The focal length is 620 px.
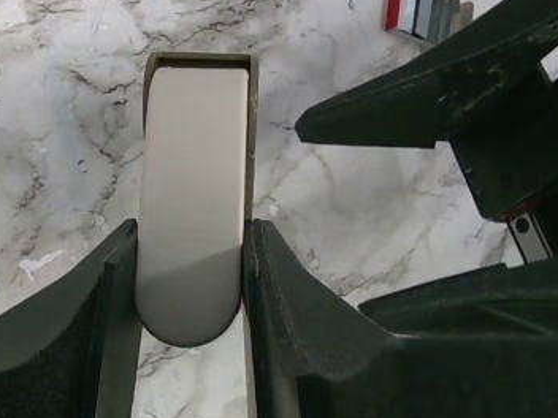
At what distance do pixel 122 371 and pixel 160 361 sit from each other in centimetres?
19.1

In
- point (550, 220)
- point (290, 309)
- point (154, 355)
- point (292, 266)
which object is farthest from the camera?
point (154, 355)

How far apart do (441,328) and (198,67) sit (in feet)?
0.37

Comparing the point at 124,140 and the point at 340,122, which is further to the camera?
the point at 124,140

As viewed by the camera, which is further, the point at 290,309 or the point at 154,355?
the point at 154,355

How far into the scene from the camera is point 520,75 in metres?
0.23

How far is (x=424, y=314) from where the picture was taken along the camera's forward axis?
0.619ft

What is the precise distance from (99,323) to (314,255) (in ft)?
0.89

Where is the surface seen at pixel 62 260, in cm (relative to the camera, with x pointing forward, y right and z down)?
(24.9, -8.8, 2.1)

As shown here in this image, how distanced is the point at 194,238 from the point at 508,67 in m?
0.15

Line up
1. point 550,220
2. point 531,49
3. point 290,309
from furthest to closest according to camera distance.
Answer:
point 550,220
point 531,49
point 290,309

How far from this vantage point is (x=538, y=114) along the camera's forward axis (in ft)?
0.76

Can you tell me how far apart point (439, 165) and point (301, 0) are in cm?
16.7

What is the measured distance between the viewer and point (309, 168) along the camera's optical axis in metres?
0.35

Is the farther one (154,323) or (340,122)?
(340,122)

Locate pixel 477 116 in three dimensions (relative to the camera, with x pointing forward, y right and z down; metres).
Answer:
(0.249, 0.078, -0.037)

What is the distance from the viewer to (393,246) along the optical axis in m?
0.41

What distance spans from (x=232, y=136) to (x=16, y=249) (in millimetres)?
141

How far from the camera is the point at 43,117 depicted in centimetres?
23.6

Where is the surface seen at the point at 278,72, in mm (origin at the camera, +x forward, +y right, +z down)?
(322, -1, -72)

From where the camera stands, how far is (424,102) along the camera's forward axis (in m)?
0.23

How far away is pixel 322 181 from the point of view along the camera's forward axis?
35.5cm

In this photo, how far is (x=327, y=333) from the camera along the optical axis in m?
0.08
